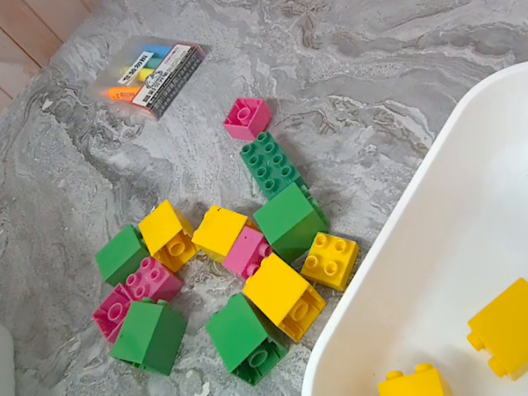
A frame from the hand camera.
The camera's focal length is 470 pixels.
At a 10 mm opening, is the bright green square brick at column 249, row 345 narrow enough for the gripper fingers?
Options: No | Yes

No

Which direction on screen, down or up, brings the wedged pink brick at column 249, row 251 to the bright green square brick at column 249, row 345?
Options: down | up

down

